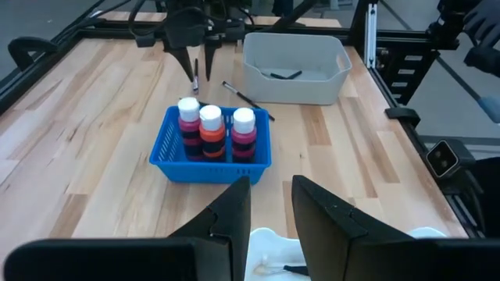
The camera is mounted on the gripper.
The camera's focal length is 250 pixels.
(1) how much distance between gripper fingers and the blue basket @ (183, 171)
Solution: I'd put it at 24.2 cm.
